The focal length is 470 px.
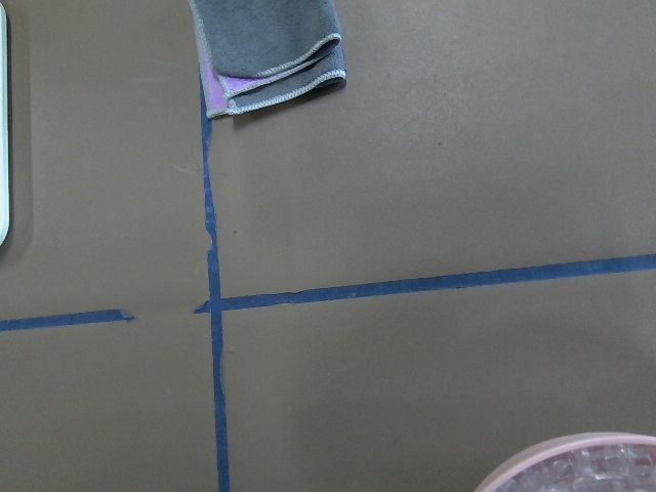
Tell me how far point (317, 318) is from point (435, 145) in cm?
16.0

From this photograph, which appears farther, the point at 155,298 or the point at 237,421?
the point at 155,298

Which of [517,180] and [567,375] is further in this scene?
[517,180]

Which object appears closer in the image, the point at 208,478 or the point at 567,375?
the point at 567,375

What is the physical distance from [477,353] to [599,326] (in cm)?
8.3

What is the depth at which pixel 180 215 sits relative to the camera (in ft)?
1.310

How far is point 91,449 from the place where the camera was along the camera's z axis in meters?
0.393

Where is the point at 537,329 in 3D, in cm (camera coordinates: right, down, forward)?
(14.5, 5.9, 33.0)

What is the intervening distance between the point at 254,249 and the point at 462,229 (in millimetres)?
162

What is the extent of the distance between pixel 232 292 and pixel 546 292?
23.6 centimetres

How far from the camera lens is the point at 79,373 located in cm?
40.3

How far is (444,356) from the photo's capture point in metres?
0.341

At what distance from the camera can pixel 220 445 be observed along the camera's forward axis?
369mm

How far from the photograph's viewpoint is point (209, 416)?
37.4 cm

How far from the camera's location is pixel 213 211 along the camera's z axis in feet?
1.291

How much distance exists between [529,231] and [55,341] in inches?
15.71

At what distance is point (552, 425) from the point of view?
32.1 cm

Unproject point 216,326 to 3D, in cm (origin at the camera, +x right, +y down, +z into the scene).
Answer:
(-9.0, 6.6, 38.1)

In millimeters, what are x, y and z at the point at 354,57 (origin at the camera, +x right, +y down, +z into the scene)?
(20, -150, 381)

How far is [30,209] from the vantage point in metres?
0.433

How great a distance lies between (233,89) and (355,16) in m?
0.116

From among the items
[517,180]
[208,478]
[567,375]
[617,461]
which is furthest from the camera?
[208,478]

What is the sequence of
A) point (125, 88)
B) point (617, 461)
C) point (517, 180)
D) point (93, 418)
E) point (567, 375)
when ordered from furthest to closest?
point (125, 88)
point (93, 418)
point (517, 180)
point (567, 375)
point (617, 461)
